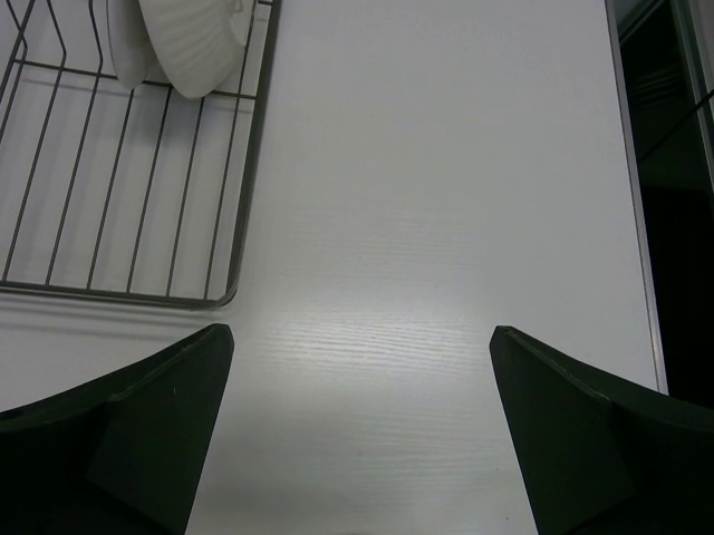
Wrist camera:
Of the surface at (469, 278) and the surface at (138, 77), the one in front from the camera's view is the surface at (138, 77).
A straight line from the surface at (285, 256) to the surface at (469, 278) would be 17 centimeters long.
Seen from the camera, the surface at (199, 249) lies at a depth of 38 centimeters.
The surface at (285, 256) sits 39 centimeters from the camera.
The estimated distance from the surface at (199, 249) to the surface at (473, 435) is 29 centimeters.
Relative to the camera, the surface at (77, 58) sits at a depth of 40 centimeters.
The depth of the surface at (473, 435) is 38 centimeters.
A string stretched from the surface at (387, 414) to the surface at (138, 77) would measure 33 centimeters.
